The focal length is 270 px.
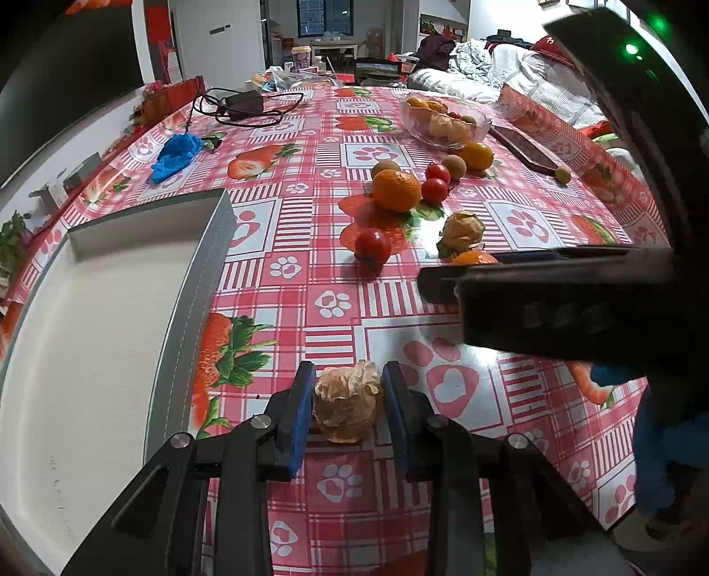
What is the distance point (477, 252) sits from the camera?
140mm

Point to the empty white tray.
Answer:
[89,319]

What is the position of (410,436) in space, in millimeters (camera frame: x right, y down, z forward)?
(19, 40, 72)

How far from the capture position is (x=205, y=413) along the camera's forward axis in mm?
114

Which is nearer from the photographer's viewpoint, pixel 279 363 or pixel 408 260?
pixel 279 363

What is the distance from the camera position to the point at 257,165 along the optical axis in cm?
25.7

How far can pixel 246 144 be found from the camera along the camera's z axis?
0.30 m

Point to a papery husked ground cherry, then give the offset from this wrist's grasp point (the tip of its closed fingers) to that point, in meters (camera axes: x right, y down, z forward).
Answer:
(347,405), offset (0.000, 0.006, -0.029)

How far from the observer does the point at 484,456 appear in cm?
6.4

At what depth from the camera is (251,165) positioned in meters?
0.26

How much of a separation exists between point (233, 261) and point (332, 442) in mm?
130

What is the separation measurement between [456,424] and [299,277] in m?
0.12

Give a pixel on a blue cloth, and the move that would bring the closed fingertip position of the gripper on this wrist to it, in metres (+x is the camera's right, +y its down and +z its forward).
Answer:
(177,151), offset (-0.235, -0.243, 0.148)

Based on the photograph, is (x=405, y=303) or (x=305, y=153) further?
(x=305, y=153)

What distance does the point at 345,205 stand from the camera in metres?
0.21

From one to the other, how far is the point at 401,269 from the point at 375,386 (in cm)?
8.4

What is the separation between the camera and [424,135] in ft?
0.91

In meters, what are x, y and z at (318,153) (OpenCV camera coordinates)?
(-0.032, -0.163, 0.266)

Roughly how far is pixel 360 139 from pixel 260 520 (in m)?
0.35

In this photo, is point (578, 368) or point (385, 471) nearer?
point (385, 471)
